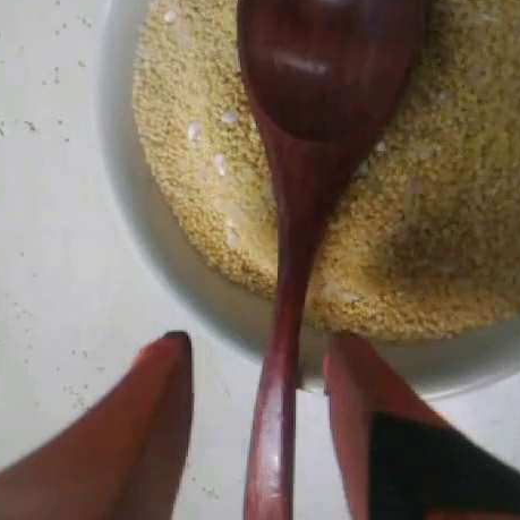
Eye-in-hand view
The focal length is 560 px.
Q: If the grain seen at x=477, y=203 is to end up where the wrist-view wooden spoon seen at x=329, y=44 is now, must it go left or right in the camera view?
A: left
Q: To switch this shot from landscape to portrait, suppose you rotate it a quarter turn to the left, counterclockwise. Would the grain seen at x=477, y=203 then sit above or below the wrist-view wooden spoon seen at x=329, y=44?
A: above
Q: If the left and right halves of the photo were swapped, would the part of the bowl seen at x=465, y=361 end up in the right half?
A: no
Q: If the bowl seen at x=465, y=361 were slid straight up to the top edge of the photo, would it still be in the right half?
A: yes
